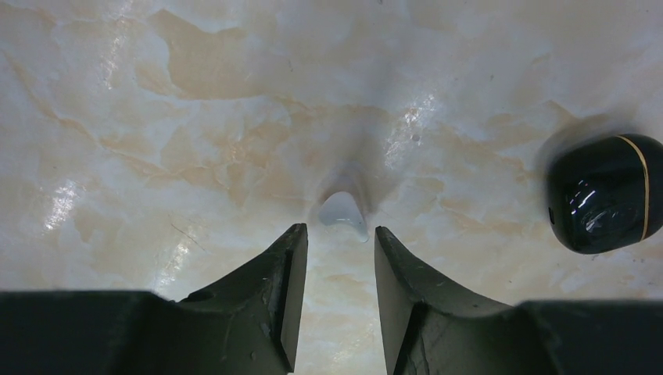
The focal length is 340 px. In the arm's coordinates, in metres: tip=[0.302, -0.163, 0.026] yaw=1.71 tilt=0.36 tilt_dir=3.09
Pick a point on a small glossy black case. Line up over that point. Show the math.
Small glossy black case: pixel (603, 187)
Going straight down, the gripper lands at: (336, 223)
Gap right in the picture ≈ 0.105 m
Gap up in the picture ≈ 0.026 m
Picture right, in the arm's axes = (cos(yaw), sin(yaw)) = (cos(1.71), sin(1.71)) = (-0.139, 0.990)
Picture up, in the arm's axes = (-sin(yaw), cos(yaw)) = (-0.990, -0.139)
Move = gap right * picture right + gap up * picture up = 0.105 * (-0.139, 0.990) + 0.026 * (-0.990, -0.139) = (-0.040, 0.100) m
New position = tip + move = (0.302, -0.163) + (-0.040, 0.100) = (0.262, -0.063) m
Distance to move = sqrt((-0.040)^2 + 0.100^2) = 0.108 m
Lined up before moving (within 0.02 m)? 0.108 >= 0.02, so no
